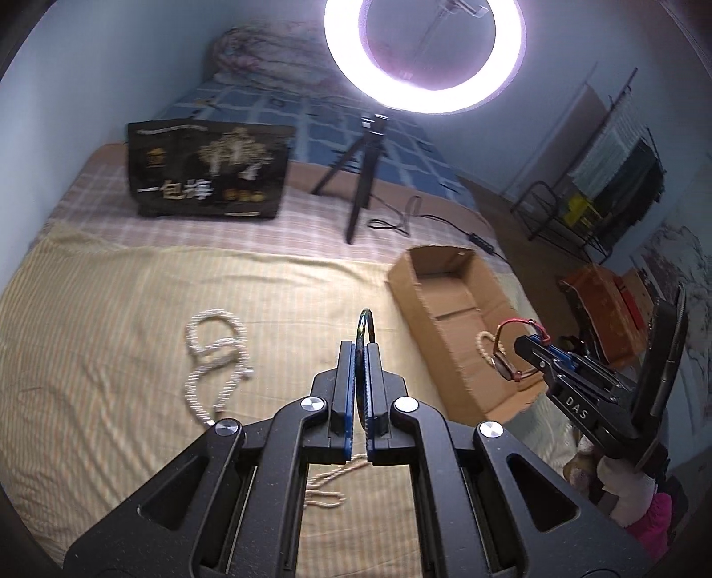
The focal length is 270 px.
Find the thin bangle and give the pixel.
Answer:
(368, 327)

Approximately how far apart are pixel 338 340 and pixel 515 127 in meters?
2.075

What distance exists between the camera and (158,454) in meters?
0.167

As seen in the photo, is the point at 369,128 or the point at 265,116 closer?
the point at 369,128

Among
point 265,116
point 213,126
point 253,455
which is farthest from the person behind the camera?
point 265,116

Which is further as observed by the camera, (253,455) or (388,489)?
(388,489)

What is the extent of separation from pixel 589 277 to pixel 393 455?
1.881 m

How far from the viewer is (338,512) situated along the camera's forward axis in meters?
0.198

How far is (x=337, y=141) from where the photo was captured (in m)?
0.711

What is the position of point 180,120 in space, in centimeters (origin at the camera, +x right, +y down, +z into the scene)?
(-21.7, -19.7, 24.2)

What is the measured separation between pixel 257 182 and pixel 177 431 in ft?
1.053

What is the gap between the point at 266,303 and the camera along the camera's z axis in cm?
31.4

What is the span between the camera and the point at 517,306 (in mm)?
497

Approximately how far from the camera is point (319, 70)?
81.8 centimetres

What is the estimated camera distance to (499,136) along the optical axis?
1609mm

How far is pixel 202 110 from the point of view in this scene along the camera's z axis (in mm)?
602

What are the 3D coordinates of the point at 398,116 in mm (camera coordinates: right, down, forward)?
(211, -827, 1189)

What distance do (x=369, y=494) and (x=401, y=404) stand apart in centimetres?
23.5
